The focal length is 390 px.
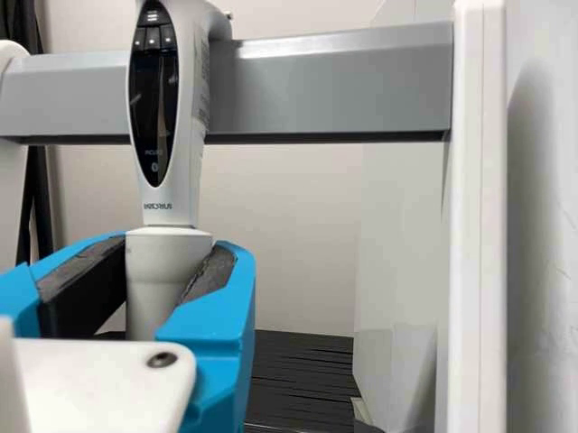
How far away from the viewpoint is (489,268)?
0.151 metres

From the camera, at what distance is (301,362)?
24.35 inches

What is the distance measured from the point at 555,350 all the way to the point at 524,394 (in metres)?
0.034

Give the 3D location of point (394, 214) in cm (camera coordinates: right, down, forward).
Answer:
(9.5, -0.3, 35.4)

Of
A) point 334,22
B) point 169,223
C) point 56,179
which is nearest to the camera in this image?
point 169,223

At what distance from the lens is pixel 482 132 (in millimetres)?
160

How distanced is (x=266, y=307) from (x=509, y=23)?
30.63 inches

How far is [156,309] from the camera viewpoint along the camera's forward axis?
11.7 cm

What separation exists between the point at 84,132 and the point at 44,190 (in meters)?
0.939

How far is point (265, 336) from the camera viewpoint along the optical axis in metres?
0.713

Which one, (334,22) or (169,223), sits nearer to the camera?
(169,223)

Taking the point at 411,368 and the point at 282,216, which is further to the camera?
the point at 282,216

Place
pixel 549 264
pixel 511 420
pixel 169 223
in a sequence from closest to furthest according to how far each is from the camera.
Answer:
pixel 169 223, pixel 549 264, pixel 511 420

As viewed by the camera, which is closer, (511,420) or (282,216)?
(511,420)

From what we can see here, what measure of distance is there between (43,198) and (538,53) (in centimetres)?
110.3

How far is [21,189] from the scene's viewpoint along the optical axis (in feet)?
0.837

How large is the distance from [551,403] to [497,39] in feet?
0.510

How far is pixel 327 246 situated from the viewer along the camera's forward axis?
852 millimetres

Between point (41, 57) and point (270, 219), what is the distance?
660 mm

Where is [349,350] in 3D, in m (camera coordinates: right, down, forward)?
(0.102, 0.222, 0.657)

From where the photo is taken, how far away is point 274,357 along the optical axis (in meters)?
0.636

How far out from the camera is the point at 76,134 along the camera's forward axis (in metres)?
0.218

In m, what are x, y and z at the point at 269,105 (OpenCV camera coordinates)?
(-0.009, -0.054, 0.191)
